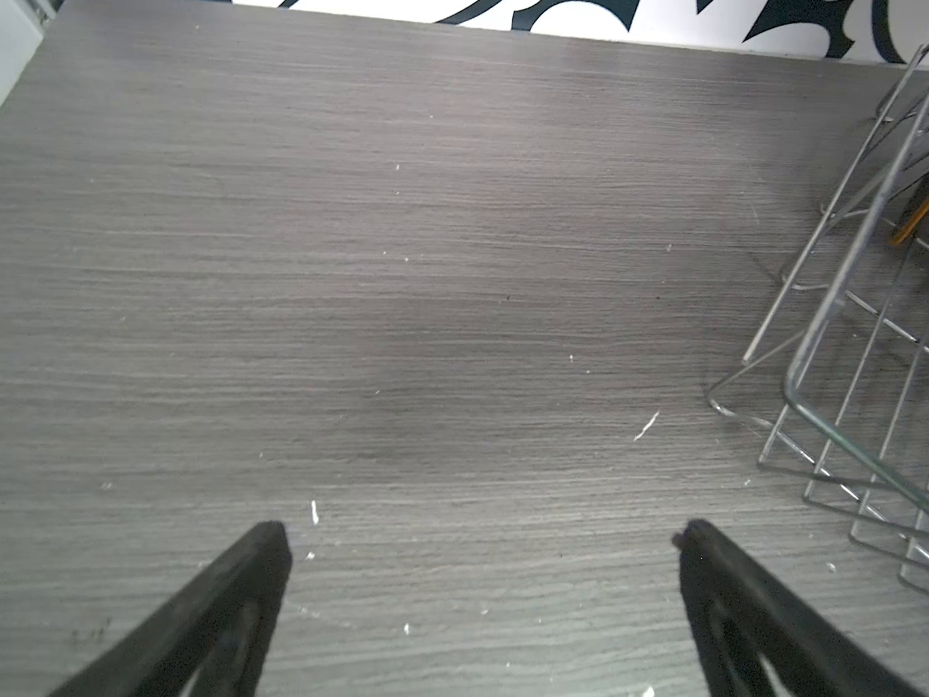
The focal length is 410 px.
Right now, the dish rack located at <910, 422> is 31.5 centimetres from the gripper tips.
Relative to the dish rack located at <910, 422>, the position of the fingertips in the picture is lower.
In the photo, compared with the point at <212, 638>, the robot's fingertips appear higher.
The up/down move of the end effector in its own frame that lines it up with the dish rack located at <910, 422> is 8.4 centimetres down.
